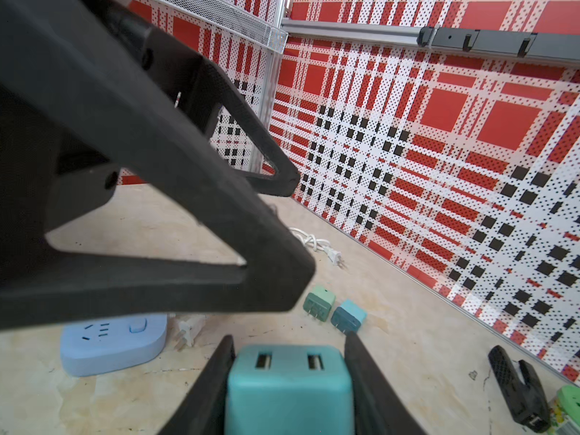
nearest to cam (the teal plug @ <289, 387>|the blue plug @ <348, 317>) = teal plug
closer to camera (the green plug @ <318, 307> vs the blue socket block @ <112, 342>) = blue socket block
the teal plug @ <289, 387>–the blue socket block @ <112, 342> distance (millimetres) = 267
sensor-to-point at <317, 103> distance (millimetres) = 732
